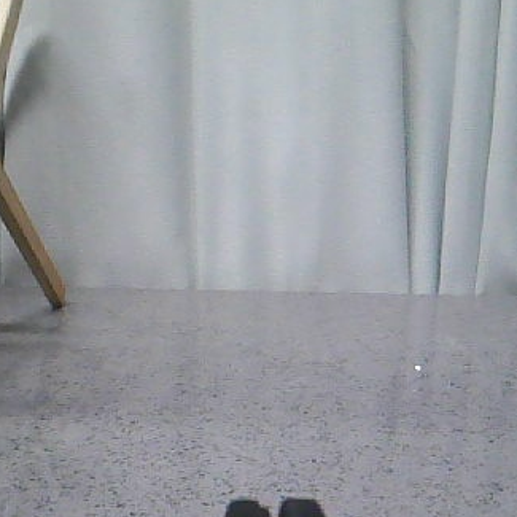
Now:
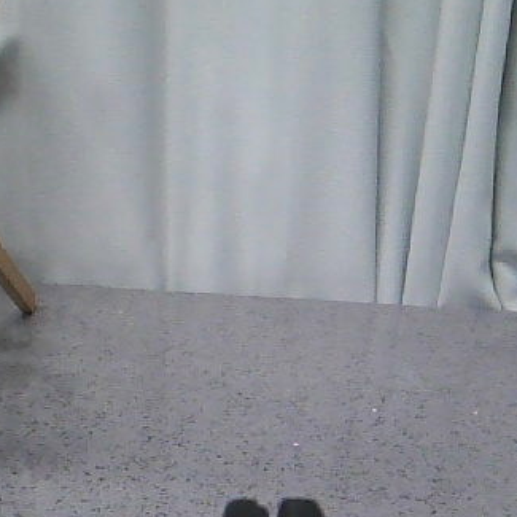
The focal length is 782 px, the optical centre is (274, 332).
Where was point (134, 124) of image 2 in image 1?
[161, 120]
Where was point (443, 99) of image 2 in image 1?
[468, 76]
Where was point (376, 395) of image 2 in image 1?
[418, 357]
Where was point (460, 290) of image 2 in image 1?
[498, 277]
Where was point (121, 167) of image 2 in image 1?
[149, 164]
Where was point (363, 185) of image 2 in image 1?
[392, 170]
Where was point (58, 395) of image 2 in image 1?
[87, 363]
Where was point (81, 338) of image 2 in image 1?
[111, 322]
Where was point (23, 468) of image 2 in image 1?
[52, 415]
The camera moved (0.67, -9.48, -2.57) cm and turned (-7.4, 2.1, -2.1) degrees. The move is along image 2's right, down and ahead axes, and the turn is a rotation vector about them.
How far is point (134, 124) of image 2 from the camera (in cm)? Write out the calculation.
In image 1: (161, 120)
Lens distortion: small
With the camera's turn undone = (161, 120) rotated by (7.4, -2.1, 2.1) degrees = (136, 0)
Parallax in y = 0 - 124 = -124 px
Pixels from centre = 0 - 332 = -332 px
Depth = (focal length × move down - pixels from centre × move ahead) / parallax = (782 × (-9.48) - (-332) × (-2.57)) / (-124) = (-7413.36 - 853.24) / (-124) = -8266.6 / (-124) = 66.7 cm
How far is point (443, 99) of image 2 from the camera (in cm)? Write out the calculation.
In image 1: (468, 76)
Lens distortion: small
With the camera's turn undone = (468, 76) rotated by (7.4, -2.1, 2.1) degrees = (459, -31)
Parallax in y = -31 - 99 = -130 px
Pixels from centre = -31 - 332 = -363 px
Depth = (focal length × move down - pixels from centre × move ahead) / parallax = (782 × (-9.48) - (-363) × (-2.57)) / (-130) = (-7413.36 - 932.91) / (-130) = -8346.27 / (-130) = 64.2 cm
